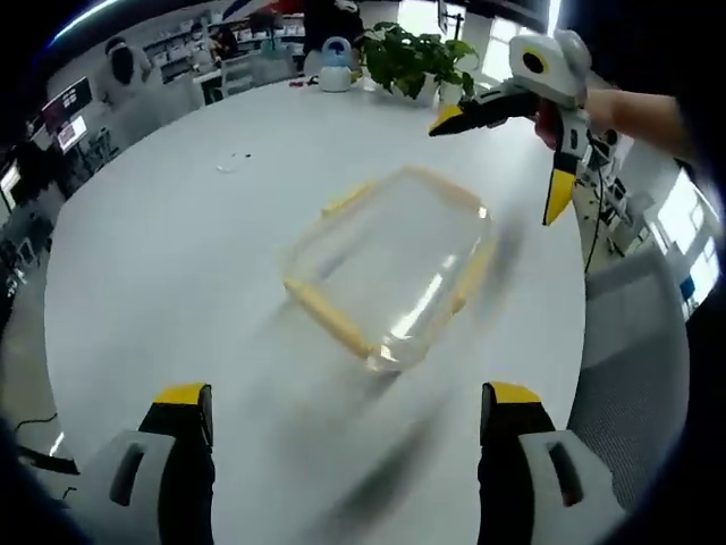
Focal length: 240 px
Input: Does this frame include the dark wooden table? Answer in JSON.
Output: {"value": false}
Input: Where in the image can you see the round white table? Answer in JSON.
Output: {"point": [170, 261]}
